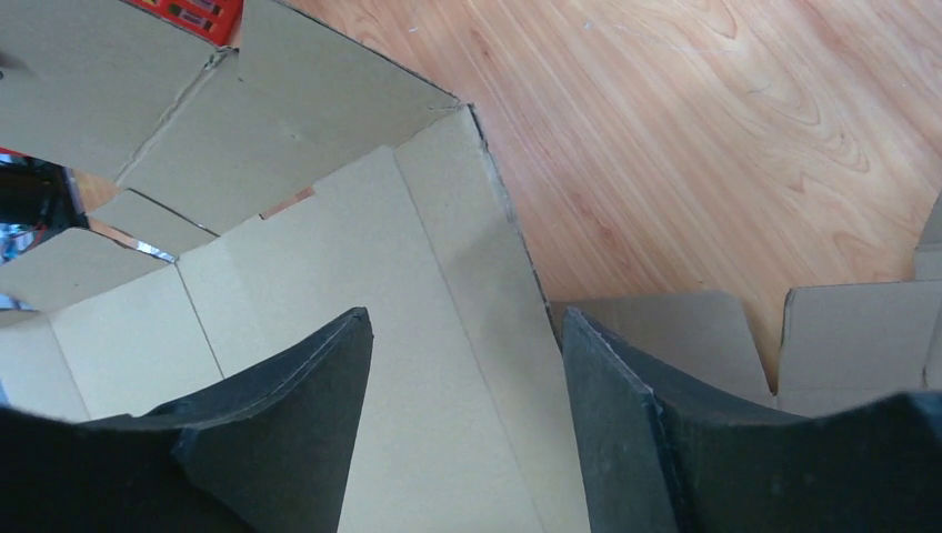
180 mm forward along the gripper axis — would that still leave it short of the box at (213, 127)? Nope
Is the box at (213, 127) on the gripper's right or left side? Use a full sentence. To reach the box at (213, 127), the hand has to go left.
